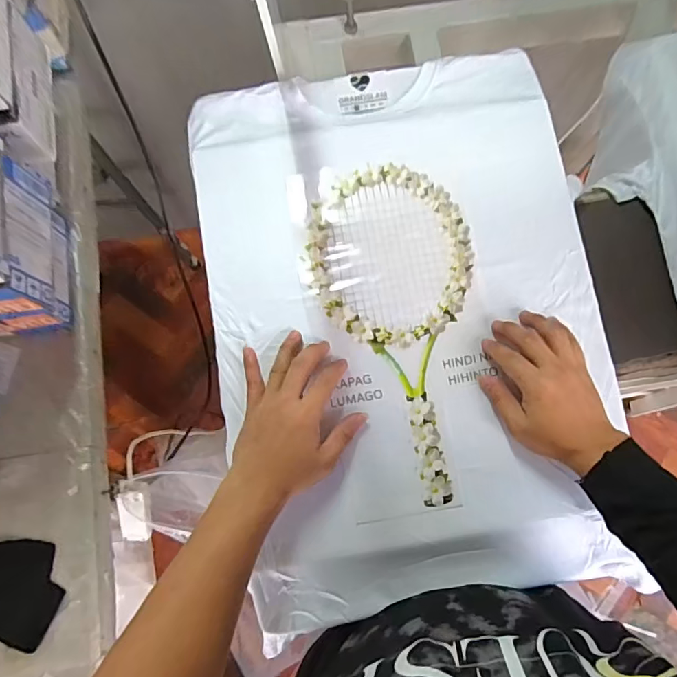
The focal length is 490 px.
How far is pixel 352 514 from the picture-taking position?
0.473 meters

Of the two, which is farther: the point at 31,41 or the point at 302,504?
the point at 31,41

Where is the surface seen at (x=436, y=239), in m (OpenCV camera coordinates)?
(0.112, -0.102, 0.548)

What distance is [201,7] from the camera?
0.956 meters

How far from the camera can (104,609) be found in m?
0.608

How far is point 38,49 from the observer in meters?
0.700

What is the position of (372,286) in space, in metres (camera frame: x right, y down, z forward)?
(0.041, -0.050, 0.542)

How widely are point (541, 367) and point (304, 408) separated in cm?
22.4

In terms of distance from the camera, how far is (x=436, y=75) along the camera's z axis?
626mm

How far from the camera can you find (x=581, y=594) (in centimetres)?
120.3

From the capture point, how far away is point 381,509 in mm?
470

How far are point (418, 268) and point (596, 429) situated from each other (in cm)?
24.8

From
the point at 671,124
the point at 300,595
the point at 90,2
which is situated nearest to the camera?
the point at 300,595

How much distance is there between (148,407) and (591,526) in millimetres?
1294

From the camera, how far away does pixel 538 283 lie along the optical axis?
521 millimetres

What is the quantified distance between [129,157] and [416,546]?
3.218 feet

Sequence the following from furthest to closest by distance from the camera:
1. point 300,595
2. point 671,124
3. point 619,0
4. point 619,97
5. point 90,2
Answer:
point 90,2
point 619,0
point 619,97
point 671,124
point 300,595

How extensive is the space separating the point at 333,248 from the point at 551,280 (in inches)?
9.31

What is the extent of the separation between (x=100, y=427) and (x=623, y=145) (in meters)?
0.802

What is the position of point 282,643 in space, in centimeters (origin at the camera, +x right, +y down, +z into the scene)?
(-5.4, 31.2, 47.1)

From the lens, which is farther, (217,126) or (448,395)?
(217,126)

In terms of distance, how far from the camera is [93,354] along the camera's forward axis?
71.3 cm

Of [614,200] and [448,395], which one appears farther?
[614,200]
